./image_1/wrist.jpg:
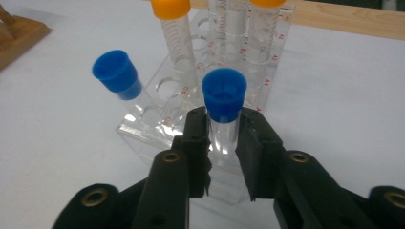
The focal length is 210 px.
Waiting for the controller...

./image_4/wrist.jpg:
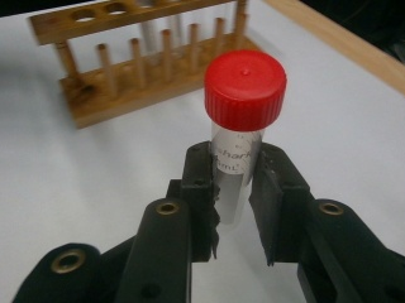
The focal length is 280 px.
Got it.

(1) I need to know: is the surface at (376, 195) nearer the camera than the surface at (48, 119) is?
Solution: Yep
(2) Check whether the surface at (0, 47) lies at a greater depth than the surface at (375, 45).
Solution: Nope
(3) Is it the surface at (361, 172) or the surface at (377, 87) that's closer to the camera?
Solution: The surface at (361, 172)
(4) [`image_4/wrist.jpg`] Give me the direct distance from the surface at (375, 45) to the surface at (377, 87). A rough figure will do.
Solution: About 141 cm
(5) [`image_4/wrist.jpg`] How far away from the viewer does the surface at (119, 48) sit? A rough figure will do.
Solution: About 36 cm
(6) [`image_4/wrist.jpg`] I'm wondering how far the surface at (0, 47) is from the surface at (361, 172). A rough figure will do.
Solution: About 45 cm
